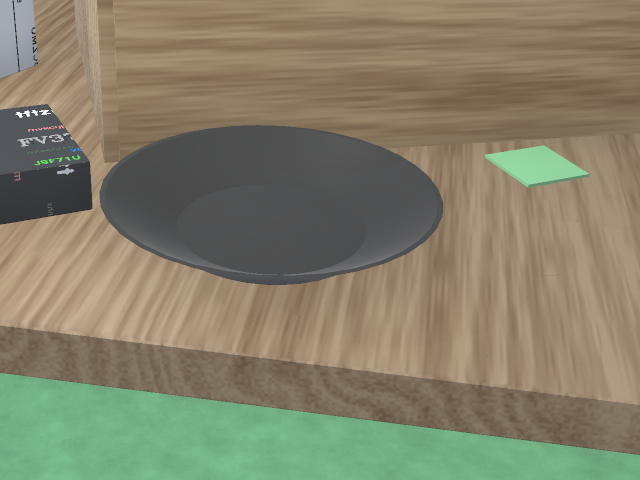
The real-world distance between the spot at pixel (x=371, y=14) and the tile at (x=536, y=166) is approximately 13.9 centimeters.
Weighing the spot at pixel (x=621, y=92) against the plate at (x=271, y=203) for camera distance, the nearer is the plate at (x=271, y=203).
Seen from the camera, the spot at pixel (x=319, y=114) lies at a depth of 62.8 centimeters.
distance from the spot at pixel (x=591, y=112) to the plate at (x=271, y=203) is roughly 24.6 centimeters
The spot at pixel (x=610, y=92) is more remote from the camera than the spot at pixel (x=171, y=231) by 14.9 centimeters.
